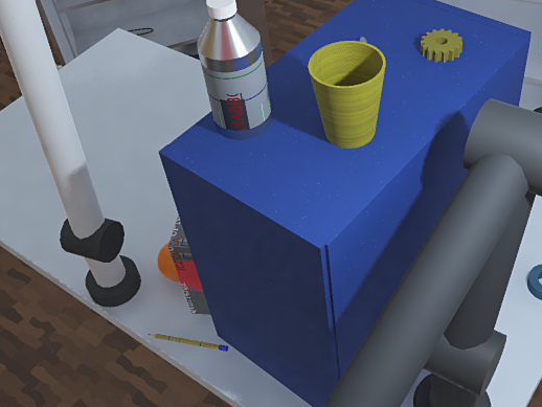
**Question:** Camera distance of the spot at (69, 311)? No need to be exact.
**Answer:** 231 centimeters

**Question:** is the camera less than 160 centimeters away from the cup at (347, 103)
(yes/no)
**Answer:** Yes

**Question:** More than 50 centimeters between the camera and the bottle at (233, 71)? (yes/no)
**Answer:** Yes

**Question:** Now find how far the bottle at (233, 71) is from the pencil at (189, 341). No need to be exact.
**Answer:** 52 centimeters

